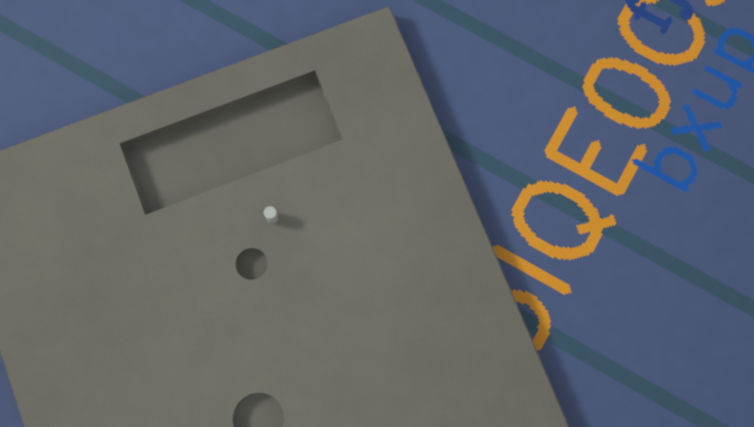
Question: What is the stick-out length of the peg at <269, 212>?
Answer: 0.3 in

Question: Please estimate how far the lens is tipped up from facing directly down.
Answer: 11 degrees

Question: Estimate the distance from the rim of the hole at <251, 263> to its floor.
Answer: 0.2 in

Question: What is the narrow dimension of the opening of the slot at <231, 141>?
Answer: 1.0 in

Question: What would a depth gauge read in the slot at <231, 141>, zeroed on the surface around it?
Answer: 0.3 in

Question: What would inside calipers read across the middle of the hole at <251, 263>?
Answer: 0.4 in

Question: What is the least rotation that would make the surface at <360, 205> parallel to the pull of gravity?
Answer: 90 degrees

